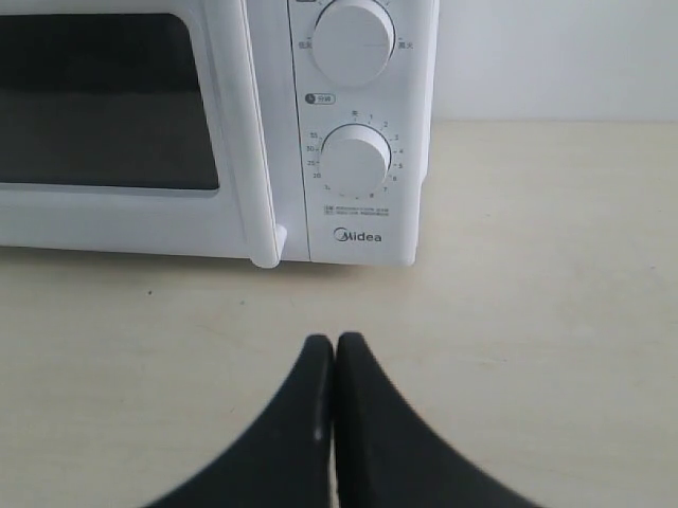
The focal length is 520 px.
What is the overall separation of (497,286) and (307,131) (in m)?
0.19

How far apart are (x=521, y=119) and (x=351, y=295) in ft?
1.27

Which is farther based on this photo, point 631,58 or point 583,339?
point 631,58

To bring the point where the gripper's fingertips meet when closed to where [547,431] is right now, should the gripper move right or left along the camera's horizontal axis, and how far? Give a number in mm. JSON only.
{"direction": "right", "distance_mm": 119}

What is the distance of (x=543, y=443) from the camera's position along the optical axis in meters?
0.29

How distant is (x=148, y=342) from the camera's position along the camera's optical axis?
37.0cm

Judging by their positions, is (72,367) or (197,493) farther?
(72,367)

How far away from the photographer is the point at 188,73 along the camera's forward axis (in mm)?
308

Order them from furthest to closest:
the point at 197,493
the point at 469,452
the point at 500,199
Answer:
the point at 500,199 → the point at 469,452 → the point at 197,493

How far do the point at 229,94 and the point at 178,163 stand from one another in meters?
0.07

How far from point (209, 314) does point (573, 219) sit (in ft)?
1.07

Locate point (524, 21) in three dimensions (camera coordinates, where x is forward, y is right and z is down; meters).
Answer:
(0.589, 0.210, -0.235)

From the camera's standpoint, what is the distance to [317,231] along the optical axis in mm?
389

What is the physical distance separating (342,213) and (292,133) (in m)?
0.07

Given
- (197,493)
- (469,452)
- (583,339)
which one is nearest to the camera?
(197,493)

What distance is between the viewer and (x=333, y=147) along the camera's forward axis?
1.087 ft

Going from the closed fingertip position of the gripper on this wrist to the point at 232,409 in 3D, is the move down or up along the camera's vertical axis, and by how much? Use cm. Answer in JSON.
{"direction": "down", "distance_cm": 7.7}

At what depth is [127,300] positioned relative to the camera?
1.341 ft

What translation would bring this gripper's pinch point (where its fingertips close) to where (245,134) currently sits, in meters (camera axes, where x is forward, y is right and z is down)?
(0.192, -0.054, -0.090)

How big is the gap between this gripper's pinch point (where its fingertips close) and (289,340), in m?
0.25

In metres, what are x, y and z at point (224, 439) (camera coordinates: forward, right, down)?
(0.303, -0.065, 0.120)

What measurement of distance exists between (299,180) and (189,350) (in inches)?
5.51

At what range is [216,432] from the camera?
0.31 metres

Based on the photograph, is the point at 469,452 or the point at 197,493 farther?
the point at 469,452

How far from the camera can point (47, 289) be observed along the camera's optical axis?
42.5cm

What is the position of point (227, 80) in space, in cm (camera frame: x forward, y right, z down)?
(29.3, -6.2, -8.4)

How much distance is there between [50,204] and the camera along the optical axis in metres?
0.39
